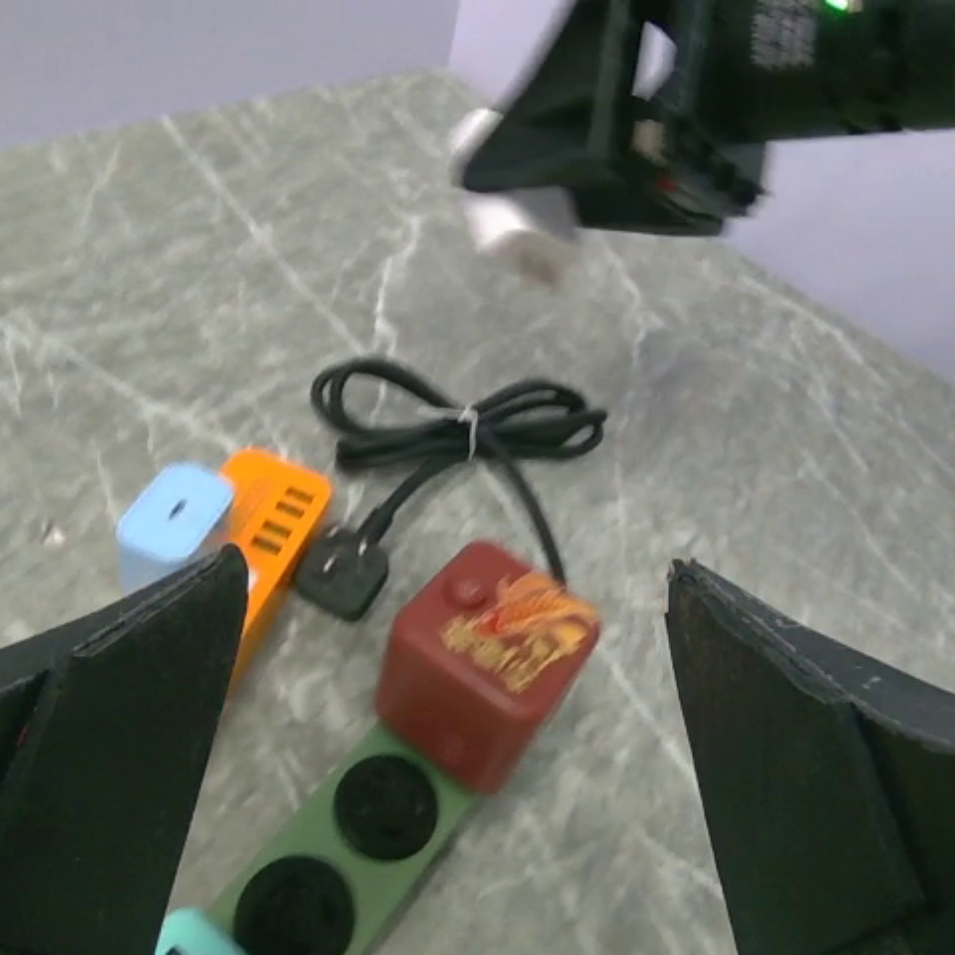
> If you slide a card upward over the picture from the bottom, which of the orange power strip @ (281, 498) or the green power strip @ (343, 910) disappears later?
The orange power strip
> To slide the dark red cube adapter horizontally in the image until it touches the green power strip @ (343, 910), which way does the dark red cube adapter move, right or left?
Left
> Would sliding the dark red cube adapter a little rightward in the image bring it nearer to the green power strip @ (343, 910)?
No
